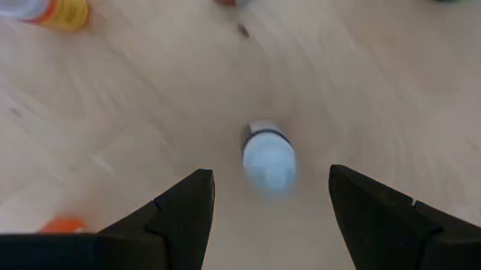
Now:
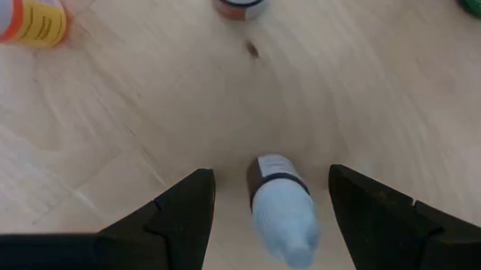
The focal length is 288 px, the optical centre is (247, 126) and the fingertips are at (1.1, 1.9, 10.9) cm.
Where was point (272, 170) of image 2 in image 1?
[260, 128]
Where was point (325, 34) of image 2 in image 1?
[305, 16]
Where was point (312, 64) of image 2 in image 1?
[295, 43]
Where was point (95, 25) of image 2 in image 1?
[112, 12]
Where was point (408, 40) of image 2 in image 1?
[376, 19]
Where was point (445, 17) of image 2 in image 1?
out of view
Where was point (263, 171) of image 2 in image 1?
[252, 129]
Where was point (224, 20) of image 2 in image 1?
[218, 6]
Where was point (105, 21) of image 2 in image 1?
[120, 9]
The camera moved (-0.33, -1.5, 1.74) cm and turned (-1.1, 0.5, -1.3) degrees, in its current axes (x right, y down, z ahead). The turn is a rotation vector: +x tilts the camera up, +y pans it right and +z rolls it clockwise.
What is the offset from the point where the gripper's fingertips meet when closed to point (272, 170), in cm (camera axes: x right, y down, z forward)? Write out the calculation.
In image 1: (260, 128)
Lens distortion: small
Without the rotation = (260, 128) rotated by (1.1, -0.5, 1.3) degrees = (257, 123)
Disparity in y = 123 − 170 = -47 px
Pixels from centre = 123 − 126 = -3 px
Depth = (focal length × move down − pixels from centre × move ahead) ÷ disparity = (288 × (-1.5) − (-3) × 1.74) ÷ (-47) = (-432 − (-5.22)) ÷ (-47) = -426.78 ÷ (-47) = 9.1 cm
Right of the camera = (x − centre x) × depth ÷ focal length = (272 − 247) × 9.1 ÷ 288 = 0.8 cm
Down from the camera = (y − centre y) × depth ÷ focal length = (170 − 126) × 9.1 ÷ 288 = 1.4 cm
From the fingertips = (right, down, depth) − fingertips = (0.8, 1.4, 9.1) − (1.1, 1.9, 10.9) = (-0.3, -0.5, -1.8) cm
Is that point where the fingertips would close? maybe
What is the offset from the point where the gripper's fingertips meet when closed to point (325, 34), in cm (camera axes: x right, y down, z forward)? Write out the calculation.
In image 1: (305, 16)
Lens distortion: small
Without the rotation = (305, 16) rotated by (1.1, -0.5, 1.3) degrees = (305, 11)
Disparity in y = 11 − 34 = -23 px
Pixels from centre = 11 − 126 = -115 px
Depth = (focal length × move down − pixels from centre × move ahead) ÷ disparity = (288 × (-1.5) − (-115) × 1.74) ÷ (-23) = (-432 − (-200.1)) ÷ (-23) = -231.9 ÷ (-23) = 10.1 cm
Right of the camera = (x − centre x) × depth ÷ focal length = (325 − 247) × 10.1 ÷ 288 = 2.7 cm
Down from the camera = (y − centre y) × depth ÷ focal length = (34 − 126) × 10.1 ÷ 288 = -3.2 cm
From the fingertips = (right, down, depth) − fingertips = (2.7, -3.2, 10.1) − (1.1, 1.9, 10.9) = (1.6, -5.1, -0.8) cm
Is that point where the fingertips would close? no
